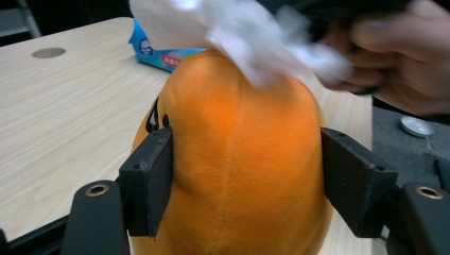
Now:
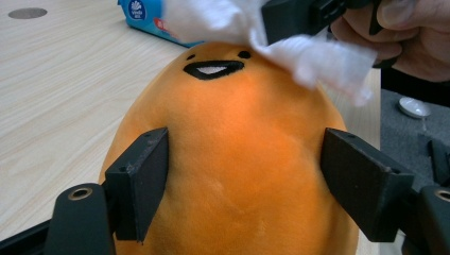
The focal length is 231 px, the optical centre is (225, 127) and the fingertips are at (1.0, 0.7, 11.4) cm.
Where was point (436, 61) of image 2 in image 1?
[416, 92]
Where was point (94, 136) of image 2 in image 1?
[109, 164]
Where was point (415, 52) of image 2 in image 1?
[396, 83]
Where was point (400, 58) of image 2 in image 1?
[383, 88]
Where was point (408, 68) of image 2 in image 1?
[390, 99]
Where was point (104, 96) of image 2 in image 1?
[117, 126]
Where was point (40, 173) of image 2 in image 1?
[61, 199]
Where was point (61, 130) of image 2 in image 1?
[78, 159]
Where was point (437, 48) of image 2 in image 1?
[416, 79]
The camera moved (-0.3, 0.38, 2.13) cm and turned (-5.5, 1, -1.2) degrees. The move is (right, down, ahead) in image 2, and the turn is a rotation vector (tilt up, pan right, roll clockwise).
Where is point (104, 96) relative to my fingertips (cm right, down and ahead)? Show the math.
Match in image 1: (117, 126)
Lens distortion: small
Without the rotation = (117, 126) rotated by (5.5, -1, 1.2) degrees = (112, 101)
Shift in x = 112 - 104 = 8 px, too small to triangulate
Estimated depth ~ 23.5 cm
Right of the camera = (x - centre x) * depth / focal length = (104 - 225) * 23.5 / 231 = -12.3 cm
Down from the camera = (y - centre y) * depth / focal length = (96 - 127) * 23.5 / 231 = -3.2 cm
From the fingertips = (right, down, depth) - fingertips = (-12.3, -3.2, 23.5) - (1.0, 0.7, 11.4) = (-13.3, -3.9, 12.1) cm
Would closing now pinch that exact spot? no
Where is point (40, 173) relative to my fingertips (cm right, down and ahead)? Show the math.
Match in image 1: (61, 199)
Lens distortion: small
Without the rotation = (61, 199) rotated by (5.5, -1, 1.2) degrees = (58, 173)
Shift in x = 58 - 40 = 18 px
Pixels from centre = 58 - 225 = -167 px
Depth = (focal length * move right - pixels from centre * move ahead) / shift = (231 * (-0.3) - (-167) * 2.13) / 18 = (-69.3 - (-355.71)) / 18 = 286.41 / 18 = 15.9 cm
Right of the camera = (x - centre x) * depth / focal length = (40 - 225) * 15.9 / 231 = -12.7 cm
Down from the camera = (y - centre y) * depth / focal length = (173 - 127) * 15.9 / 231 = 3.2 cm
From the fingertips = (right, down, depth) - fingertips = (-12.7, 3.2, 15.9) - (1.0, 0.7, 11.4) = (-13.7, 2.5, 4.5) cm
Would closing now pinch that exact spot? no
